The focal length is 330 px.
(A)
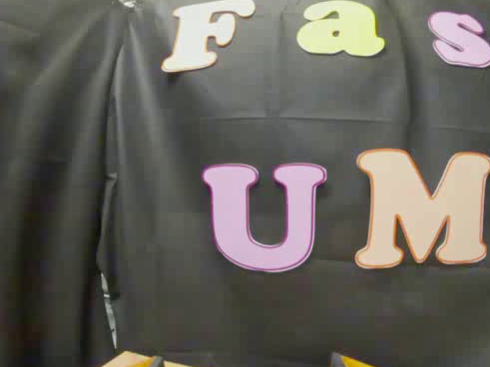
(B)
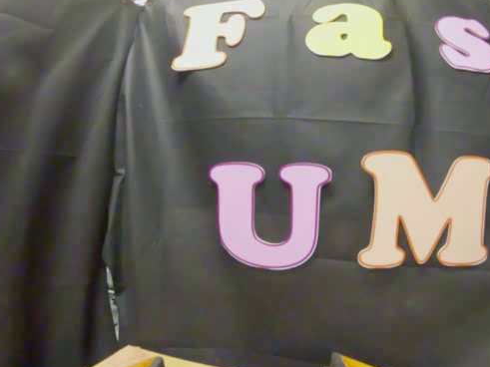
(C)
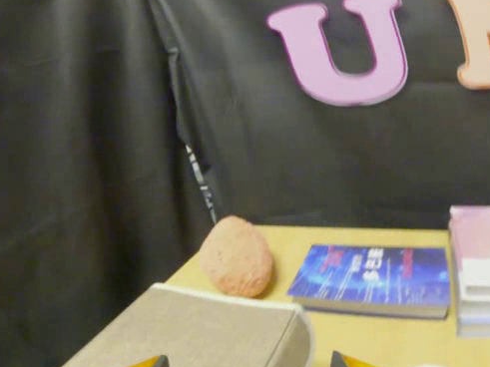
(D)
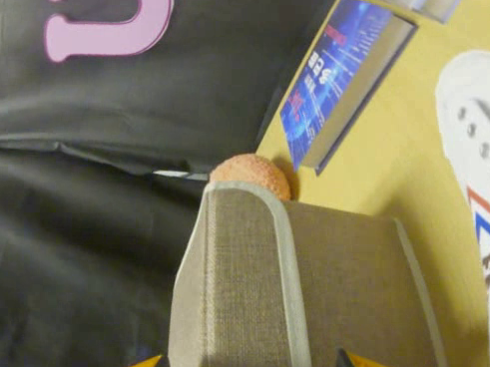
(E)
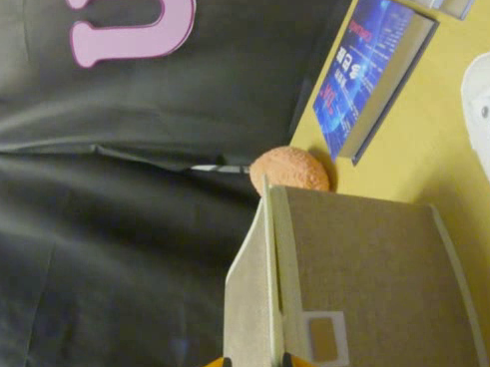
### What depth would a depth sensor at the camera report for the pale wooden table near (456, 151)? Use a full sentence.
From where the picture was taken, the pale wooden table near (456, 151) is about 0.262 m away.

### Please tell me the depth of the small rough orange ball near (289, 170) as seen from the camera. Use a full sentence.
From where the picture was taken, the small rough orange ball near (289, 170) is about 0.535 m away.

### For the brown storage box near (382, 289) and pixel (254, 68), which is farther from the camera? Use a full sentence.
Between the brown storage box near (382, 289) and pixel (254, 68), the one lying at greater depth is pixel (254, 68).

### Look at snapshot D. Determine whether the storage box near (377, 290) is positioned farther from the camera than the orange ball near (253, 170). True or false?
False

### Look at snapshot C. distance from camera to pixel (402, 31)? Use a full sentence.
In camera coordinates, pixel (402, 31) has a depth of 0.608 m.

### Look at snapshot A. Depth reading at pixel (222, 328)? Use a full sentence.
The camera's distance to pixel (222, 328) comes out to 0.850 m.

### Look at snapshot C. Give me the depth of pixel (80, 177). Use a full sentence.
The distance from the camera to pixel (80, 177) is 0.680 m.

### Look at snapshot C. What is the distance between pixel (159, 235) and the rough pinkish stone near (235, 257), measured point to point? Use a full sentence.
Pixel (159, 235) and the rough pinkish stone near (235, 257) are 0.347 m apart.

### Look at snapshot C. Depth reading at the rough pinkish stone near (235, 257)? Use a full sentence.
The rough pinkish stone near (235, 257) appears at a camera distance of 0.567 m.

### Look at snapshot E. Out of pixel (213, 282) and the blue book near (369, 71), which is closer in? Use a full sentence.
In the comparison between pixel (213, 282) and the blue book near (369, 71), the closer to the camera is the blue book near (369, 71).

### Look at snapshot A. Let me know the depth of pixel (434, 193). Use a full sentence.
From where the picture was taken, pixel (434, 193) is about 0.725 m away.

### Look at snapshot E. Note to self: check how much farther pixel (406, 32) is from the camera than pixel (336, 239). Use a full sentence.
Relative to the camera, pixel (406, 32) is deeper than pixel (336, 239) by 0.085 m.

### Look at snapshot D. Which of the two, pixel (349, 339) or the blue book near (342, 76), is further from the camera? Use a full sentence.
Between pixel (349, 339) and the blue book near (342, 76), the object deeper in the scene is the blue book near (342, 76).

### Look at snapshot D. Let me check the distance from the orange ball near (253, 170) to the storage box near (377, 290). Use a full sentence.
The estimated distance from the storage box near (377, 290) to the orange ball near (253, 170) is 0.346 m.

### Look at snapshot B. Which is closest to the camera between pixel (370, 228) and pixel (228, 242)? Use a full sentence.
Looking at pixel (370, 228) and pixel (228, 242), what sits nearer the lens is pixel (370, 228).

